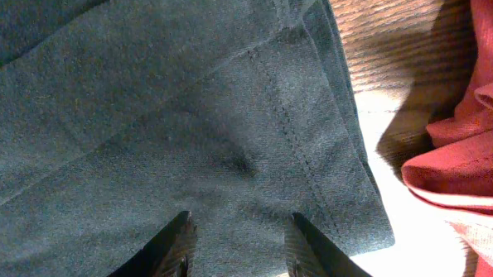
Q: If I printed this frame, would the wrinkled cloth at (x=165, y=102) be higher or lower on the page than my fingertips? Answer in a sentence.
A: The wrinkled cloth at (x=165, y=102) is higher in the frame.
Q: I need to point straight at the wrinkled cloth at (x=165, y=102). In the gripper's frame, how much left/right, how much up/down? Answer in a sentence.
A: Shift 1.3in left and 1.2in up.
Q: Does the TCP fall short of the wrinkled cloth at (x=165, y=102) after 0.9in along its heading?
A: yes
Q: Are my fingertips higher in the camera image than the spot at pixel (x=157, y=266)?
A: Yes.
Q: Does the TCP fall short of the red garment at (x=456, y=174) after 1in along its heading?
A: no
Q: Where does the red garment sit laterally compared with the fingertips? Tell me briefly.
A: 3.3in right or so.
